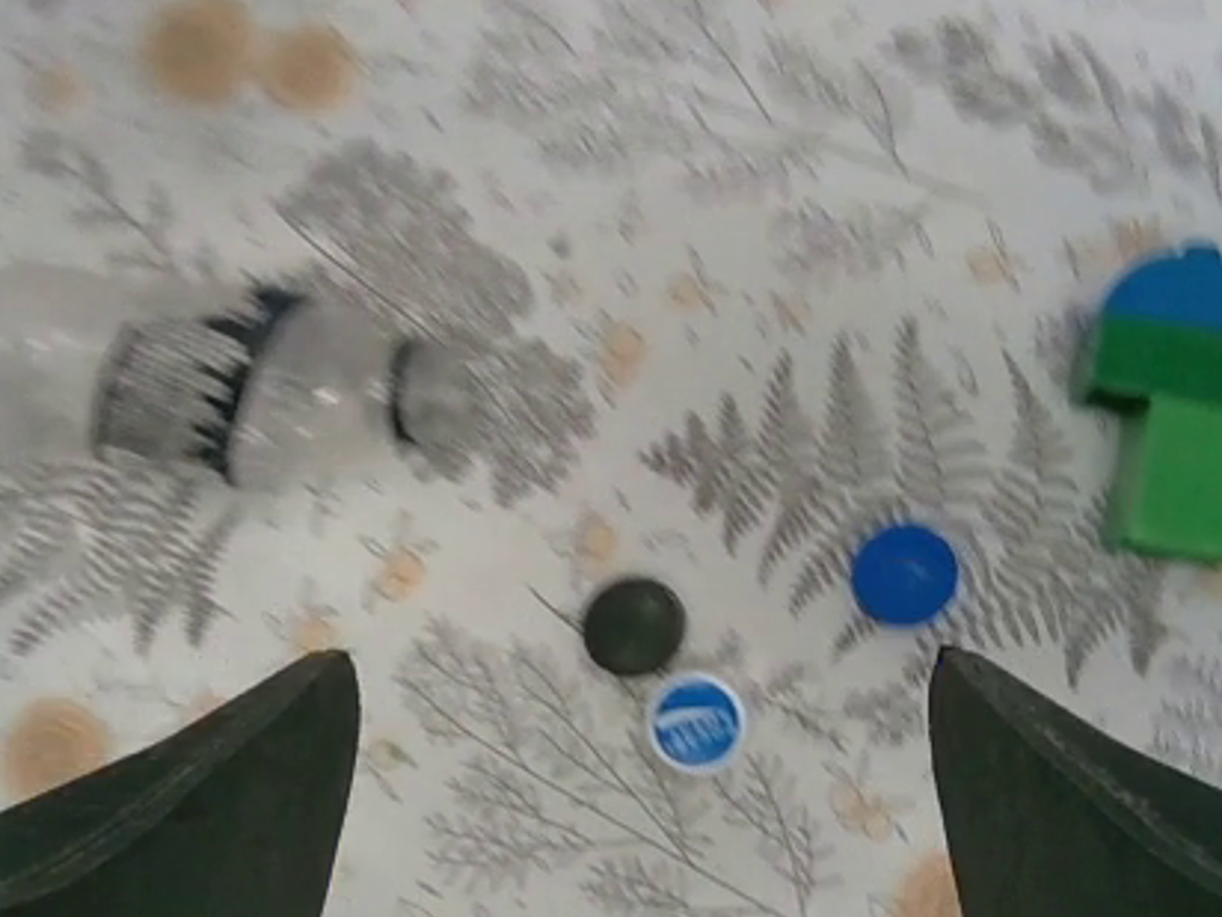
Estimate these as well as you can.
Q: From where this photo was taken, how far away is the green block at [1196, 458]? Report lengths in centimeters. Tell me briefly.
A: The green block at [1196, 458] is at a depth of 29.6 cm.
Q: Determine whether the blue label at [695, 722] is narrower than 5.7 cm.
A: yes
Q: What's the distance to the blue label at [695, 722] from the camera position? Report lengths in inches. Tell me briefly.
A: The blue label at [695, 722] appears at a camera distance of 12.9 in.
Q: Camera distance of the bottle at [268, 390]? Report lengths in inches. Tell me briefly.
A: From the lens, the bottle at [268, 390] is about 12.3 in away.
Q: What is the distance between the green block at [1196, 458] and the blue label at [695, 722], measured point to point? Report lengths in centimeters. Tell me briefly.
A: Going straight from the green block at [1196, 458] to the blue label at [695, 722] covers 15.0 cm.
